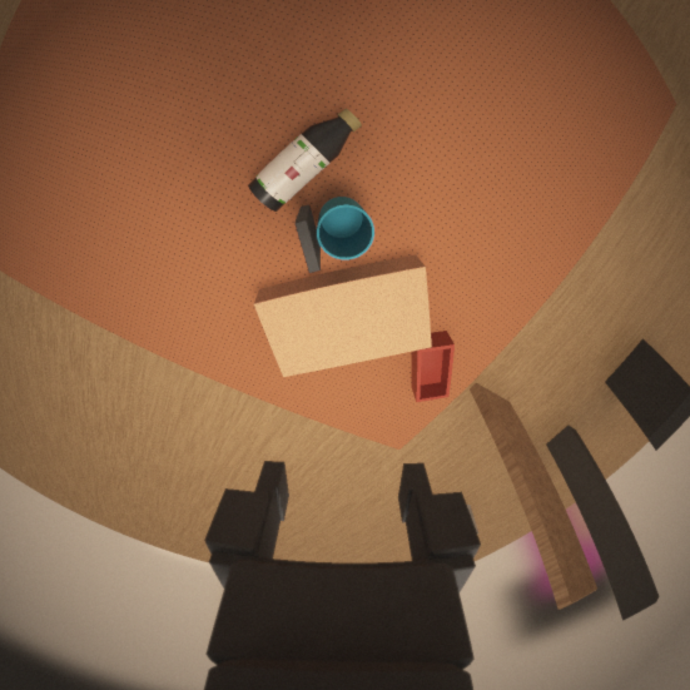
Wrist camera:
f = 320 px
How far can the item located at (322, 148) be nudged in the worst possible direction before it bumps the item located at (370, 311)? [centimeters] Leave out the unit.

11.2

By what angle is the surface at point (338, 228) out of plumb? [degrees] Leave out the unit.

90

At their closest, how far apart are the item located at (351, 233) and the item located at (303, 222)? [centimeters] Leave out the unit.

0.4

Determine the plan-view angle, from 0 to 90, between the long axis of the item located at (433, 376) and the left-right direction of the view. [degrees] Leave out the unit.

83

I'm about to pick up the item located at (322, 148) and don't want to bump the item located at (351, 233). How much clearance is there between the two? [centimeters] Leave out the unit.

3.8

